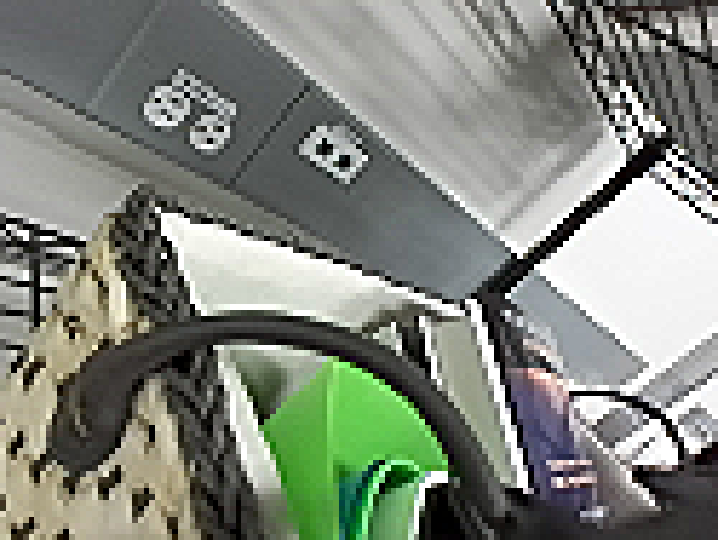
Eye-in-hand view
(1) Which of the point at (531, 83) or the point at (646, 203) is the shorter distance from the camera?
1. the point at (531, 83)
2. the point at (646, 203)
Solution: 1
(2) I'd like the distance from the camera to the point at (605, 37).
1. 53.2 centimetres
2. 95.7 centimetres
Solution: 1
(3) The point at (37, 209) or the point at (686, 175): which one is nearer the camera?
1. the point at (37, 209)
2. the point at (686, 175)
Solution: 1
